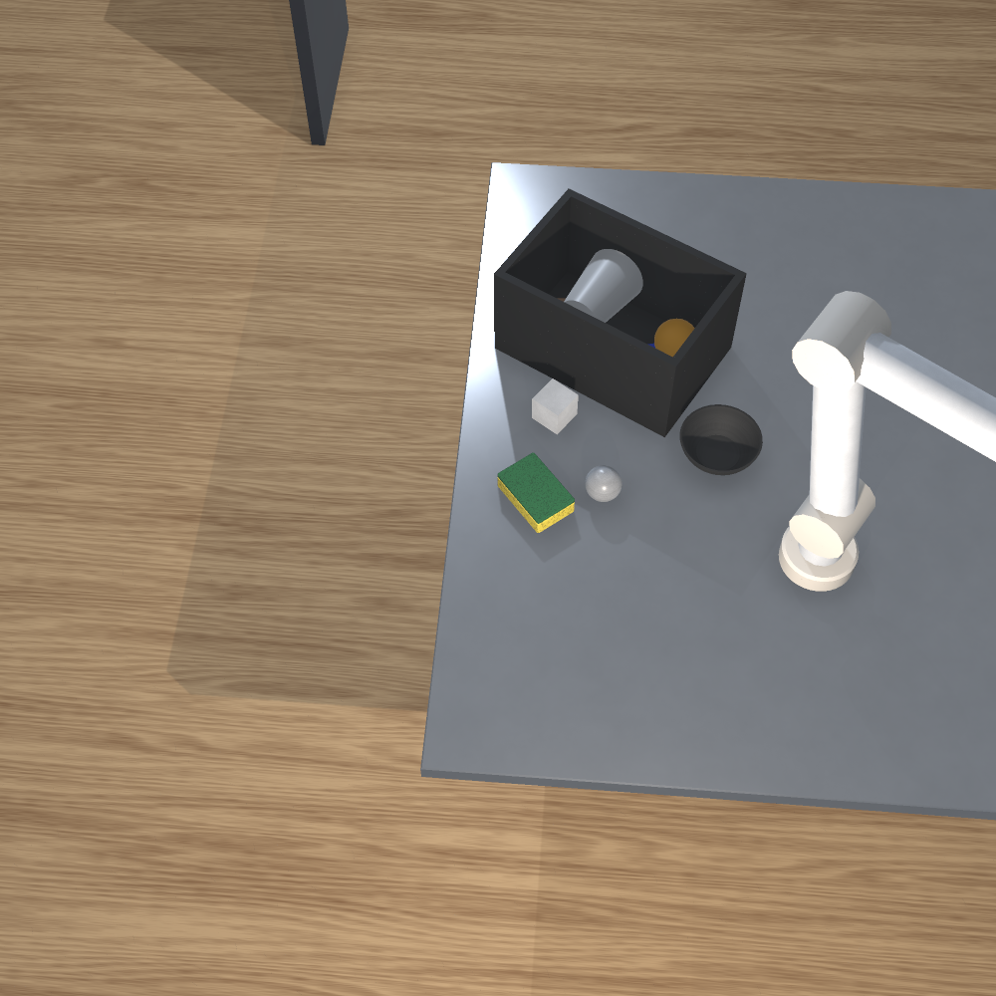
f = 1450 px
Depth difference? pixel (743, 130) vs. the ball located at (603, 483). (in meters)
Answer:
Pixel (743, 130) is farther by 1.57 metres.
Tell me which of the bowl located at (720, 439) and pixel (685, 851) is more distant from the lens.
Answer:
Pixel (685, 851) is farther.
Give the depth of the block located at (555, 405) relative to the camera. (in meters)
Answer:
The block located at (555, 405) sits about 2.09 metres away.
